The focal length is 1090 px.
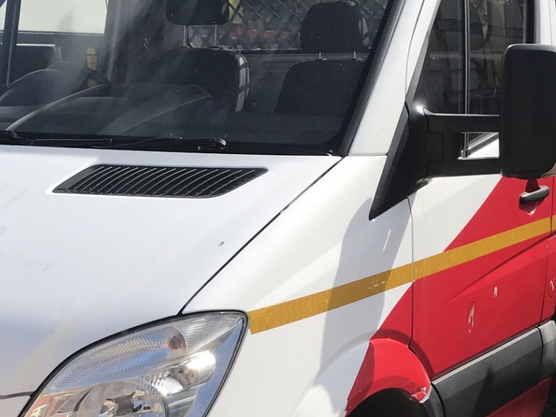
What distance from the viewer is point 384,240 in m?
3.01

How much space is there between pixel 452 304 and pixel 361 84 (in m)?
0.78

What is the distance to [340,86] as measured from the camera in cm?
309

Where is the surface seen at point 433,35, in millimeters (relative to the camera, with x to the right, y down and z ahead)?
(460, -506, 3300)

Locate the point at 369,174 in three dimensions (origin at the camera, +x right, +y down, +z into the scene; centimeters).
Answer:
(24, -9, 295)

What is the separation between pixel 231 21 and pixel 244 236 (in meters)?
1.05

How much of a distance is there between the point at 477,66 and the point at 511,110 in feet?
1.98

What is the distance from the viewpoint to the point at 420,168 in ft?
10.3

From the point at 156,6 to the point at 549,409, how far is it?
339 centimetres

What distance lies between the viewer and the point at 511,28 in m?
3.78

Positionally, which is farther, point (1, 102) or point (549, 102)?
point (1, 102)

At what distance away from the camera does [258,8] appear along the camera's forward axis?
3.43 m

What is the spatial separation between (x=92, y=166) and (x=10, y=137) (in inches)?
16.9

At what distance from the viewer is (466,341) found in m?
3.49

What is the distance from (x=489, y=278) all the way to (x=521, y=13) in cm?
93

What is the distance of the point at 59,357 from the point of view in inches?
93.6

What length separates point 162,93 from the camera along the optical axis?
333 cm

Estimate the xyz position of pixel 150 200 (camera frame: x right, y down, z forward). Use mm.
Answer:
(-324, -17, 2791)

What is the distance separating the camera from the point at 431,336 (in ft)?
10.8
